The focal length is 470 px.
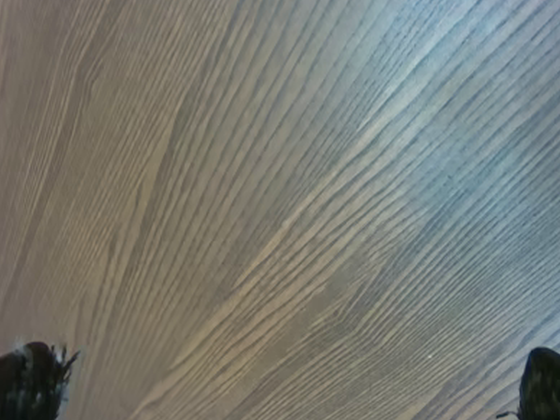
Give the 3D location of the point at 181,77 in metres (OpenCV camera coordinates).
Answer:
(-0.074, -0.100, 0.351)

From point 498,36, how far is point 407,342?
8.31 inches

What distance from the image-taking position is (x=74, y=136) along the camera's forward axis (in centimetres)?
42.5

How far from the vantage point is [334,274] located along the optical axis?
1.134 feet

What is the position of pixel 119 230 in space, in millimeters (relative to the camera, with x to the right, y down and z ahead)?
(-148, 18, 439)

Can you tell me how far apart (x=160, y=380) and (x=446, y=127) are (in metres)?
0.375

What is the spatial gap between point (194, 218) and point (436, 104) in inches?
8.40

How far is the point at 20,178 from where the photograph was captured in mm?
483

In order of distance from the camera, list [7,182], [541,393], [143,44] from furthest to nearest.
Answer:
1. [7,182]
2. [143,44]
3. [541,393]

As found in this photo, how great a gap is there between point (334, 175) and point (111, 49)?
20.7cm

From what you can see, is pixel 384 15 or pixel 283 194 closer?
pixel 384 15

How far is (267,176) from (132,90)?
13.6 cm

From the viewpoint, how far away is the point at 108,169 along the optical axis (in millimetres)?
418

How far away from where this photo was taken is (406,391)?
0.349 m

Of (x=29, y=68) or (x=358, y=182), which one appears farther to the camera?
(x=29, y=68)

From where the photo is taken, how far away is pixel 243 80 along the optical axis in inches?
12.91

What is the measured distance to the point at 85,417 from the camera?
0.576m

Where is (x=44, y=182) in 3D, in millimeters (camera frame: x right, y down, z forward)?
(-232, -27, 468)

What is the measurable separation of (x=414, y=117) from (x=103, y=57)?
0.255m

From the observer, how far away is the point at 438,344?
0.325m

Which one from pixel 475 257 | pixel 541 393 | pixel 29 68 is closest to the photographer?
pixel 541 393

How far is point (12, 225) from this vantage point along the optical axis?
1.696 ft

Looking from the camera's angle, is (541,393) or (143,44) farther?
(143,44)
